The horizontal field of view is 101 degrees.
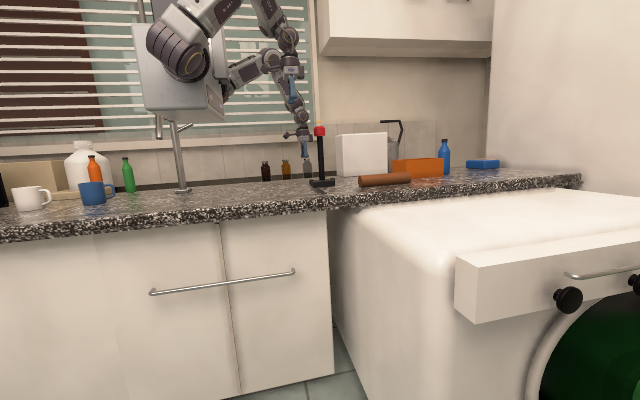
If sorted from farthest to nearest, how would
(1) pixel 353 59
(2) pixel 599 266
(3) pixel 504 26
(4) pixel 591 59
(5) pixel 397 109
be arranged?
(5) pixel 397 109 → (1) pixel 353 59 → (3) pixel 504 26 → (4) pixel 591 59 → (2) pixel 599 266

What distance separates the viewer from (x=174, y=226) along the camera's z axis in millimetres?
986

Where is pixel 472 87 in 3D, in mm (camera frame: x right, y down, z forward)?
(1315, -970, 2276)

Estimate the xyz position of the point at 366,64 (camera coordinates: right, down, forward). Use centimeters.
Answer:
(36.2, -105.5, 205.5)

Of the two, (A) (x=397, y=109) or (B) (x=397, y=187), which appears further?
(A) (x=397, y=109)

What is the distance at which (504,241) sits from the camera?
2.078 feet

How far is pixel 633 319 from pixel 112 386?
5.695 feet

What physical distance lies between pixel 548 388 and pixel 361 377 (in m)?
0.711

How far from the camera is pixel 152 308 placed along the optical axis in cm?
102.0

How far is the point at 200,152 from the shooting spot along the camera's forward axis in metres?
1.825

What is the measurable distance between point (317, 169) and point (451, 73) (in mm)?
1409

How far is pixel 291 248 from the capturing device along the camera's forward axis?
1.095 meters

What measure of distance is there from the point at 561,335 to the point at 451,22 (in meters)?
1.943

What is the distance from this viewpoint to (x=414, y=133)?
6.988 feet

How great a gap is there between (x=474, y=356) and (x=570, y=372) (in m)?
0.299

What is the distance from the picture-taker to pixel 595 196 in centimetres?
100.9

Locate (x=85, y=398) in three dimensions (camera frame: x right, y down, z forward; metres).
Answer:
(-0.911, 0.771, 1.026)

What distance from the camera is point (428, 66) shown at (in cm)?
216.2

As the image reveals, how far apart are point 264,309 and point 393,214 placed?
0.671 metres

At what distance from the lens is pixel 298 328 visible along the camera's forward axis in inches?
45.87

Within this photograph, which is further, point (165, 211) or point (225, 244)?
point (225, 244)

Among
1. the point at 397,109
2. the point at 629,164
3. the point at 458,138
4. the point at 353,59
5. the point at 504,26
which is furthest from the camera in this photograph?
the point at 458,138

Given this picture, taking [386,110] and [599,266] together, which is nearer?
[599,266]
